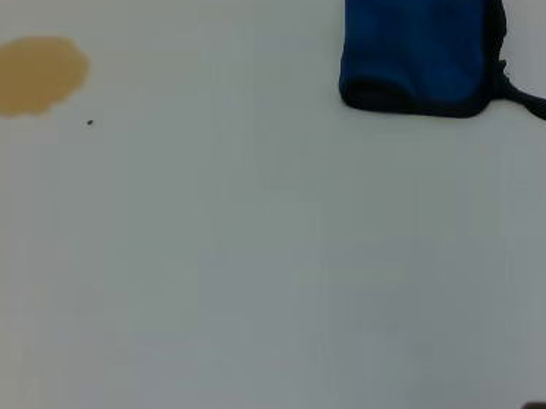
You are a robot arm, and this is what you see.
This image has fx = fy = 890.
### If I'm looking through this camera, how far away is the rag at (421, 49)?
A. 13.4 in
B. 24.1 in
B

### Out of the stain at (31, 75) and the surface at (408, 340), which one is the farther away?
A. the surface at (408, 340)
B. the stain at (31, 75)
B

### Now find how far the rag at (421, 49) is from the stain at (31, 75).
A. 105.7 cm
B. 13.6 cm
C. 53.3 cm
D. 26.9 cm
D

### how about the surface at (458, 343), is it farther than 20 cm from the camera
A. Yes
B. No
A

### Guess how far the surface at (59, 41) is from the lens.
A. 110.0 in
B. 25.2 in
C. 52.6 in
B

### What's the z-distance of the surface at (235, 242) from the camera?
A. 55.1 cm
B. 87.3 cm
A

